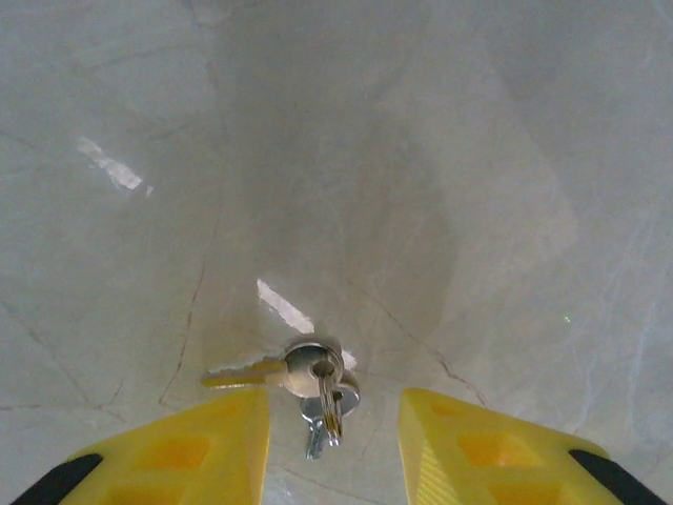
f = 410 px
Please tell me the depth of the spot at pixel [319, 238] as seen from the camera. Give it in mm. About 75 mm.
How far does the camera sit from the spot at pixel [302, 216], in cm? About 7.3 cm.
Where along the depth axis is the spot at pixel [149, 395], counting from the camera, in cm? About 9.3 cm.
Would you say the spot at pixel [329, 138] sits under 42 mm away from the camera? No.
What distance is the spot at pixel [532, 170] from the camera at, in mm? About 72 mm.
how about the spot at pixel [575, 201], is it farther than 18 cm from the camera No.
